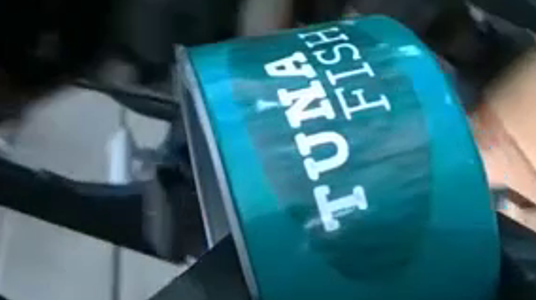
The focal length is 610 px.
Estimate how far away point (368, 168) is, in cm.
8.0
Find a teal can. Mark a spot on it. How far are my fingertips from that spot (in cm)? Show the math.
Where the fingertips would meet: at (376, 219), depth ≈ 10.9 cm
Teal can: at (336, 161), depth ≈ 8.0 cm
Forward = object depth - fingertip depth = 8.0 - 10.9 = -2.9 cm
Right of the fingertips ≈ -0.8 cm
Down from the fingertips ≈ -1.2 cm
Straight-line distance = √(forward² + right² + down²) = √((-2.9)² + (-0.8)² + (-1.2)²) = 3.2 cm
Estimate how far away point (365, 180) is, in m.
0.079
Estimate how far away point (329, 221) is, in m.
0.077
